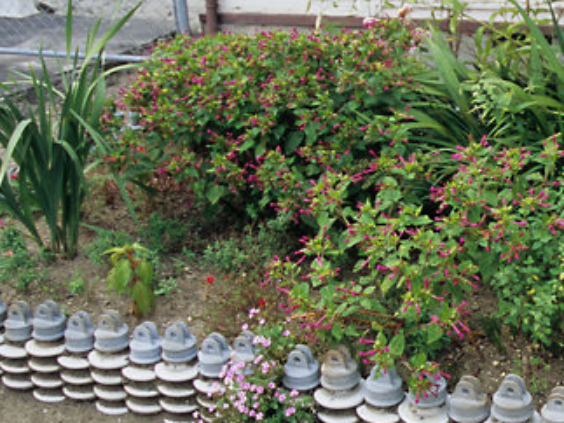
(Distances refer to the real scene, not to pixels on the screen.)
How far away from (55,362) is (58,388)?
4.2 inches

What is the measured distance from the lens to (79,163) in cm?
434

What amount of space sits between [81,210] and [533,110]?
1970 millimetres

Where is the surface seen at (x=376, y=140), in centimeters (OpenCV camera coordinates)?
(35, -26, 412)

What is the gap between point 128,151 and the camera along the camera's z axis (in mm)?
4493

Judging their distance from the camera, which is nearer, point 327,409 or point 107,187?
point 327,409

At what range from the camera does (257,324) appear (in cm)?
392

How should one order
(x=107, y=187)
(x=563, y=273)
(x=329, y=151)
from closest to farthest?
1. (x=563, y=273)
2. (x=329, y=151)
3. (x=107, y=187)

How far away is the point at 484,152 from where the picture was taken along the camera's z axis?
12.2 ft

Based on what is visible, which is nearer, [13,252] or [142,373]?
[142,373]

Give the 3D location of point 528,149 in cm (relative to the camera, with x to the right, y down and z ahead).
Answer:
(86, -21, 381)

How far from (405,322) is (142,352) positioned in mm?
900

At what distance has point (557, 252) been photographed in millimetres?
3477

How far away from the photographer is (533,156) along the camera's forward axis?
3836mm

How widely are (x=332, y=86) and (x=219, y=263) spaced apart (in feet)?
2.63

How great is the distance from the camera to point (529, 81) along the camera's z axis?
14.3ft

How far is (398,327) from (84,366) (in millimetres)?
1101

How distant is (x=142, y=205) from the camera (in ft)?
15.9

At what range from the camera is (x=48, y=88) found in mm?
4520

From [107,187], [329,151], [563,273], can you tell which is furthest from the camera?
[107,187]

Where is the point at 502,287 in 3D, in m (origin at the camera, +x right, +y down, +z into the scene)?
(0.69, 0.24, 3.49)

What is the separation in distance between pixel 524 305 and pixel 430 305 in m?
0.29
